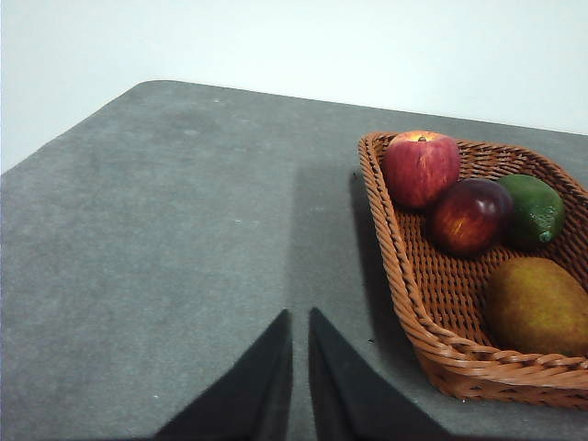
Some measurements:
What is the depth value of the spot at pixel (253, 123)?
587 millimetres.

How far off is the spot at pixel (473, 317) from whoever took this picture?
293 millimetres.

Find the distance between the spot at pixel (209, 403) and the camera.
76 millimetres.

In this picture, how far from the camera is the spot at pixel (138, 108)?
581 millimetres.

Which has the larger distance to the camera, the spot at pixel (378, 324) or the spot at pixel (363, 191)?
The spot at pixel (363, 191).

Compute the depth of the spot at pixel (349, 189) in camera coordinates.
451 millimetres.

